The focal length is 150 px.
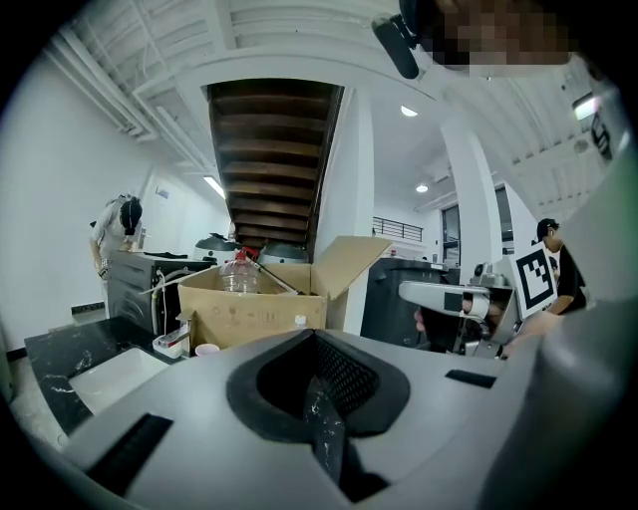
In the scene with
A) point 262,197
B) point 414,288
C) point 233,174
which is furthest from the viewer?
point 262,197

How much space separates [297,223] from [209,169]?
6.165 feet

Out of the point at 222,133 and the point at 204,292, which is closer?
the point at 204,292

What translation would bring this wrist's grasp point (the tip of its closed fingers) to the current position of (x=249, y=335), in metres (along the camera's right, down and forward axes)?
(-0.227, 0.205, 0.315)

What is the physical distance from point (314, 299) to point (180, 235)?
127.42 inches

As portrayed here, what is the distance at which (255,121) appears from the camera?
3.772ft

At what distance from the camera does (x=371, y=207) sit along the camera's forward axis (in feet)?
2.47

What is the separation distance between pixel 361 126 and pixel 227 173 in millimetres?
1624

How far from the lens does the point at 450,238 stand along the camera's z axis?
5370 millimetres

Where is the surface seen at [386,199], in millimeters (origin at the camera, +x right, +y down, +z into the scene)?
(2733, -2217, 5512)

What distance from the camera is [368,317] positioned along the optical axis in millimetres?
884

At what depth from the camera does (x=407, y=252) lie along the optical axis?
584.2 cm

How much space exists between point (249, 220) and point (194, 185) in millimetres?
1728

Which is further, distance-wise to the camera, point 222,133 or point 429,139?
point 429,139

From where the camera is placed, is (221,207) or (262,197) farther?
(221,207)

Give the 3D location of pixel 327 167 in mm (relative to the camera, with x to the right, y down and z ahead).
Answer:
(139, -1277, 2014)

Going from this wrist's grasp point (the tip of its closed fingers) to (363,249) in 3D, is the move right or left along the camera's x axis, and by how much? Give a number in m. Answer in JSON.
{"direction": "right", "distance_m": 0.160}

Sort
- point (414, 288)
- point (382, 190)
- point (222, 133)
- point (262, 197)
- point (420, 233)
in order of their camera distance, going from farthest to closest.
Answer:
point (420, 233), point (382, 190), point (262, 197), point (222, 133), point (414, 288)

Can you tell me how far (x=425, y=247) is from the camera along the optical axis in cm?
588.3

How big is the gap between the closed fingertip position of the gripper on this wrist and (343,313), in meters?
0.68

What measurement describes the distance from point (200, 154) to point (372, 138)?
241.6 centimetres

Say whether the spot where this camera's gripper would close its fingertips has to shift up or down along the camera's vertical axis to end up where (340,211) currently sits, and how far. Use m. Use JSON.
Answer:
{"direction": "up", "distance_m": 0.381}

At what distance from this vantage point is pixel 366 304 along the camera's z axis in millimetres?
914

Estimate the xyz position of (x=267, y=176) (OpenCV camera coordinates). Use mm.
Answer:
(-615, -960, 1669)

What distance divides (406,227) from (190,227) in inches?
287.91

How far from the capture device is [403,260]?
78.8 cm

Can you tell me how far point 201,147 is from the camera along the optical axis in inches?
64.72
